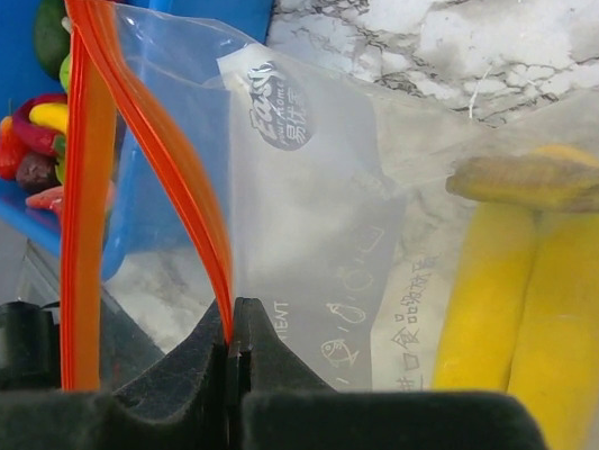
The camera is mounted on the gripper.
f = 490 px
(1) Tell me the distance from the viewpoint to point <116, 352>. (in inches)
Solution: 20.4in or so.
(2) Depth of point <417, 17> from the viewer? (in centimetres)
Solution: 33.4cm.
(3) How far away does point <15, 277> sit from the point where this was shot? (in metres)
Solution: Depth: 0.727m.
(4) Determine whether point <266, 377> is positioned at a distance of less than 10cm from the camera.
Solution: yes
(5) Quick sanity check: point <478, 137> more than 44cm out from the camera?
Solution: no
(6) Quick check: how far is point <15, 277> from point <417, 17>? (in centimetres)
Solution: approx 69.2cm
